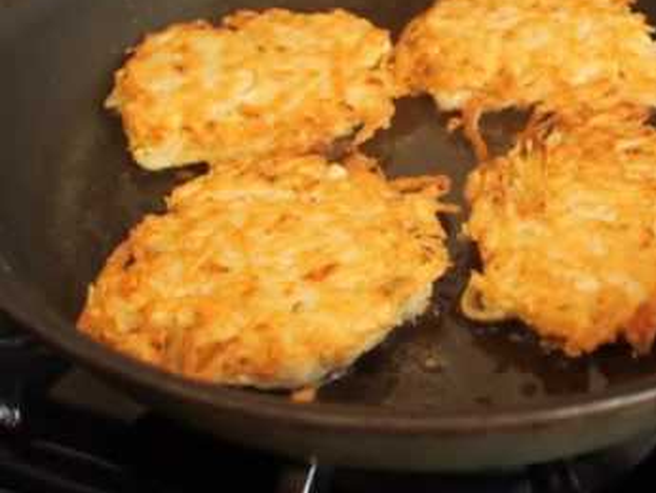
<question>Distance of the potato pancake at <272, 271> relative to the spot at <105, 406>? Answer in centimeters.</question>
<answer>6.1 cm</answer>
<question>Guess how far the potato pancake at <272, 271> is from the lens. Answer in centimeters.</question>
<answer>49.0 cm</answer>
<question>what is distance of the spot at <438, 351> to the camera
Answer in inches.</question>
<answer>19.2 in</answer>
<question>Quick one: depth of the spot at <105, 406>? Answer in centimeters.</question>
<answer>49.2 cm</answer>
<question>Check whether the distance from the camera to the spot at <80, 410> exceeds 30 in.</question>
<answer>nope</answer>
